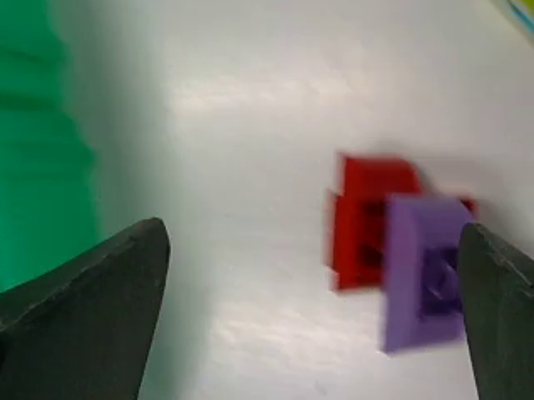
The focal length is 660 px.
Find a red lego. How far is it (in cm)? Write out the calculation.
Location: (367, 218)
Endpoints: (363, 286), (387, 156)
Apparent size = √((387 - 363)² + (286 - 156)²) = 132 px
True size ≈ 6.0 cm
Depth = focal length · true size / apparent size = 660 · 6.0 / 132 = 30.0 cm
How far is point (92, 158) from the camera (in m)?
0.36
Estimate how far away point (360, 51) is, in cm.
31.8
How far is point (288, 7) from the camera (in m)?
0.33
